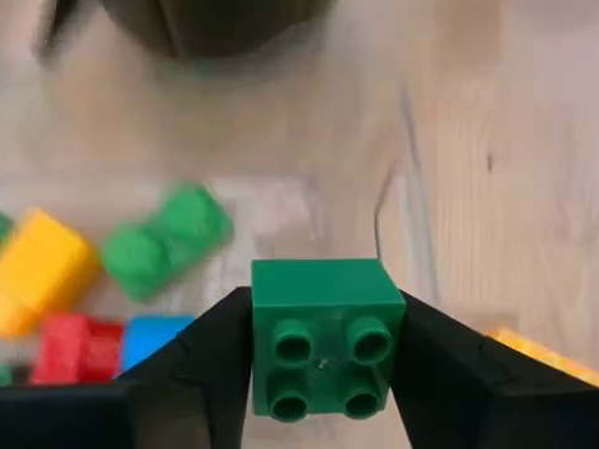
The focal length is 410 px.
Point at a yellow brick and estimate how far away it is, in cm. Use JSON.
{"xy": [43, 268], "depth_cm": 18.3}
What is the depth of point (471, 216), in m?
0.242
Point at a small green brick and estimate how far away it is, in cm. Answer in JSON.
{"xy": [328, 303], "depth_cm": 8.5}
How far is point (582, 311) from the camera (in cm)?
23.1
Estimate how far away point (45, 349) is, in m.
0.175
